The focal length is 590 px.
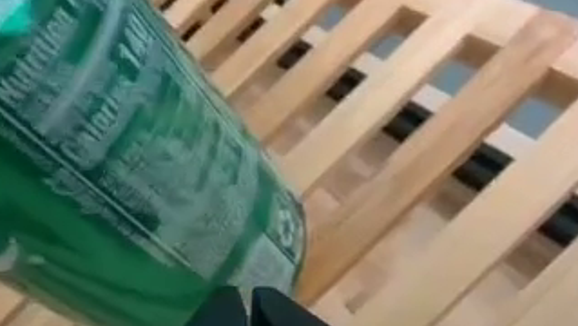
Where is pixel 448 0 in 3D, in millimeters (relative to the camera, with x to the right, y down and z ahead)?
(48, -50, 197)

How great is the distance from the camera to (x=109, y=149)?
9.8 centimetres

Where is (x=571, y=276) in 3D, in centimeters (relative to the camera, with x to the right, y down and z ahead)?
(6.1, 2.5, 13.7)

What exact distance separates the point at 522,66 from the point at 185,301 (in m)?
0.112

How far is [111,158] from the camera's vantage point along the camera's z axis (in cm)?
9.9

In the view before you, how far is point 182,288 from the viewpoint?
0.122 m

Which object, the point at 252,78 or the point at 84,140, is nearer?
the point at 84,140

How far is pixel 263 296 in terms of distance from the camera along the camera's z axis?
3.84 inches

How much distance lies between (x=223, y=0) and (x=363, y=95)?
0.098 meters

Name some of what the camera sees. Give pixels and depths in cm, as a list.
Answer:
- slats [443,167]: 16.5 cm
- can [17,167]: 8.7 cm

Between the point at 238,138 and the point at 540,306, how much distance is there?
0.076 meters

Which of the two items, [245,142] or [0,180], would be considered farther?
[245,142]

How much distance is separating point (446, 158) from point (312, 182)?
1.48 inches

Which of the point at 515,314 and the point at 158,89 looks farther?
the point at 515,314

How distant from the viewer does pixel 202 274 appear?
4.90 inches

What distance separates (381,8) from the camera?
0.207 m

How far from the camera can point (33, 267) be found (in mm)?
102

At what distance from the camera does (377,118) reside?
0.183 meters
